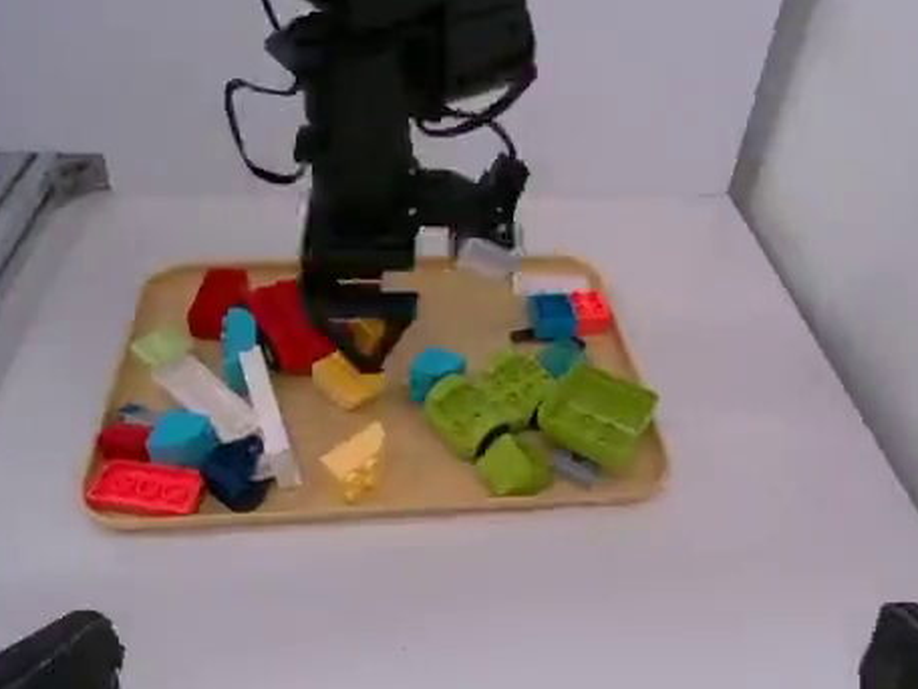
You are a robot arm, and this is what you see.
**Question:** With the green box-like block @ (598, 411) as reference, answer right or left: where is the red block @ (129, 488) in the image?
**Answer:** left

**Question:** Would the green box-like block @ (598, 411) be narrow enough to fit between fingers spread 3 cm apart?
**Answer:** Nope.

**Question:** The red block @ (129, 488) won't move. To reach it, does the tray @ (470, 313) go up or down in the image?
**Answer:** down

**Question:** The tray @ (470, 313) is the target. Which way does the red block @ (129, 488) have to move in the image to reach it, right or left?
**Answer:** right

